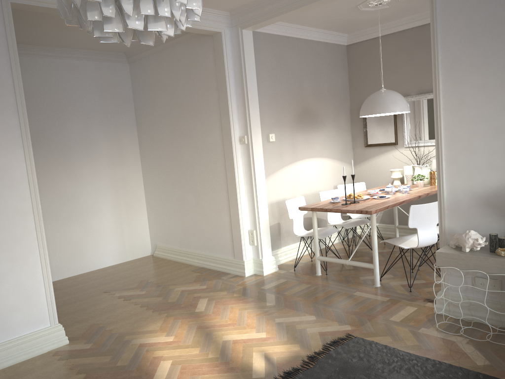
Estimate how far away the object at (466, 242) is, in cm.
299.1
